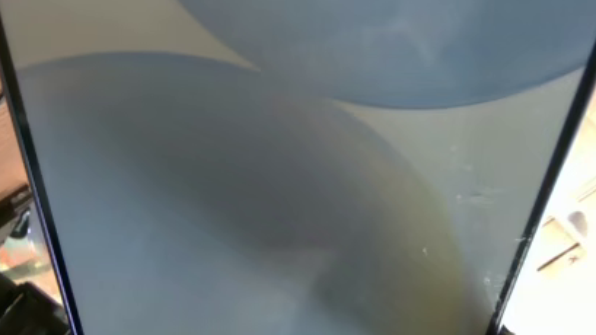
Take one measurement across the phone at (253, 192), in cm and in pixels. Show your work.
True size ~ 7.7 cm
Opposite edges: (35, 192), (545, 192)
Size in the image = 545 - 35 = 510 px
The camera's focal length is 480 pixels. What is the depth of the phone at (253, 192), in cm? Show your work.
Depth = focal length * true size / size in the image = 480 * 7.7 / 510 = 7.2 cm
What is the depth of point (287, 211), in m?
0.073
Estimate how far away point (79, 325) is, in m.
0.085
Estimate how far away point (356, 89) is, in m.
0.064
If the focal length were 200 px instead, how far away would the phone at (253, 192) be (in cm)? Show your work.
Depth = focal length * true size / size in the image = 200 * 7.7 / 510 = 3.0 cm
